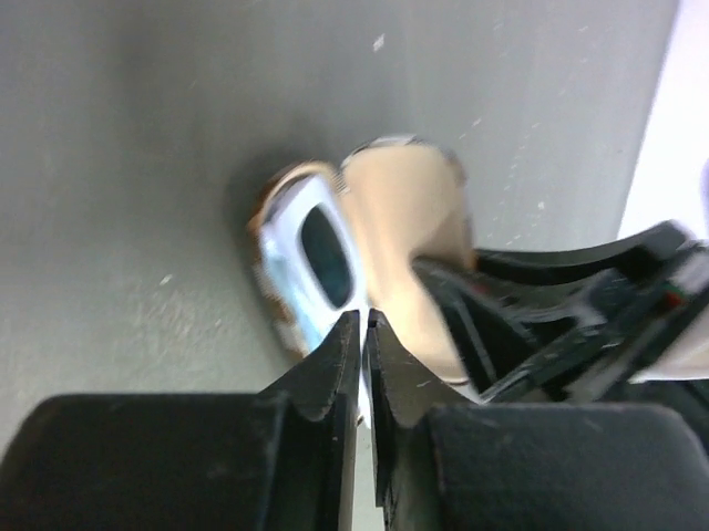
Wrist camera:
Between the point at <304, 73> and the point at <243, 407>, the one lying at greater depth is the point at <304, 73>.
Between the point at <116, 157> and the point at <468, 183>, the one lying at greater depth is the point at <468, 183>.
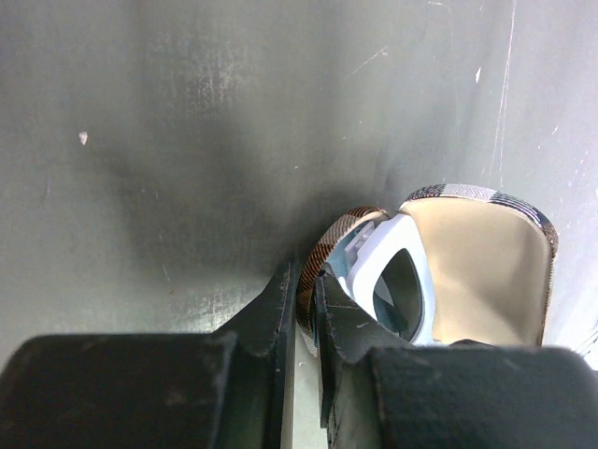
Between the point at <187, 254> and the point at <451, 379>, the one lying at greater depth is the point at <187, 254>.
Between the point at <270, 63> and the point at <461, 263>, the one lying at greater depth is the point at <461, 263>.
